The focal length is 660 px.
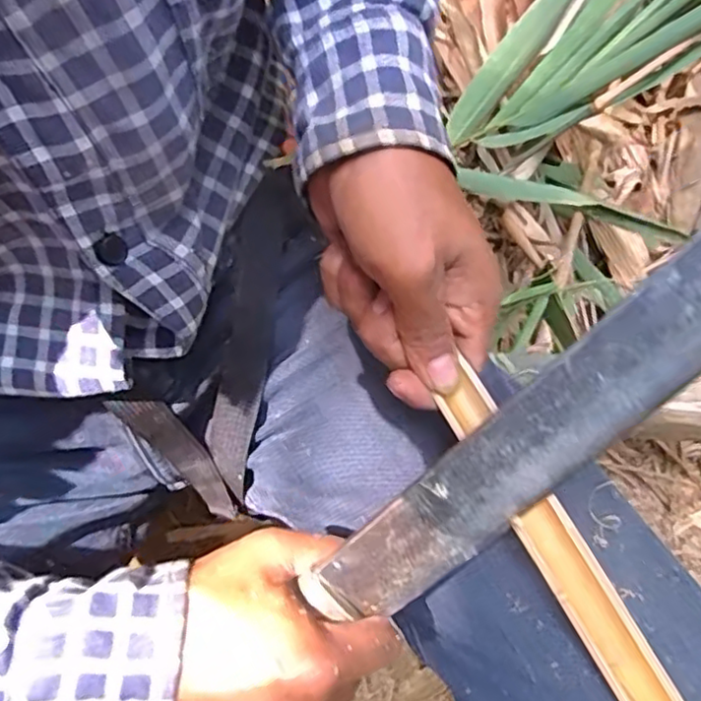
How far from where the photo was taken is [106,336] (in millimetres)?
305

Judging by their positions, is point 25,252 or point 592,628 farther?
point 25,252

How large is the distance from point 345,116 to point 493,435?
13.7cm

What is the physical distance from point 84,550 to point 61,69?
252mm

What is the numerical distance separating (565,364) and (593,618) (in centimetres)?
10.9

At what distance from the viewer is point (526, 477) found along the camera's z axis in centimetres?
27.1

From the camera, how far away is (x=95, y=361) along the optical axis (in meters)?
0.31

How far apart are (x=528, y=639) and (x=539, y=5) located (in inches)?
23.73

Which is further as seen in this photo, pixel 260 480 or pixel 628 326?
pixel 260 480

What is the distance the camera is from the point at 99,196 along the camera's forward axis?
0.899 feet

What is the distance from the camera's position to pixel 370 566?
0.905 ft

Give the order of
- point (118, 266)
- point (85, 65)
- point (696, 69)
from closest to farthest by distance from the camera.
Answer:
1. point (85, 65)
2. point (118, 266)
3. point (696, 69)

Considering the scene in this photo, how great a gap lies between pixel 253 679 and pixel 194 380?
0.16 metres

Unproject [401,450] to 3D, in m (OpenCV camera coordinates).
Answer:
(0.026, 0.051, 0.335)

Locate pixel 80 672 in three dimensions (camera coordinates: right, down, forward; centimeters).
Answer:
(-9.9, 11.9, 23.9)

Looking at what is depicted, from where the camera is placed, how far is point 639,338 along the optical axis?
260mm

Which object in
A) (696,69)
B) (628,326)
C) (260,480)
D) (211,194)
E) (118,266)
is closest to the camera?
(628,326)

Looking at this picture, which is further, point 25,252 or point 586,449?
point 25,252

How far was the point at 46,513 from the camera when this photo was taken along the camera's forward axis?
1.207 feet

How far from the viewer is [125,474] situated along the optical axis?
385 millimetres

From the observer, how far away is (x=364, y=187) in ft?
0.82

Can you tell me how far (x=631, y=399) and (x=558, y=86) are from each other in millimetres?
473

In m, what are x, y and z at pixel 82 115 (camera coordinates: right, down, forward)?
(-0.096, -0.084, 0.247)
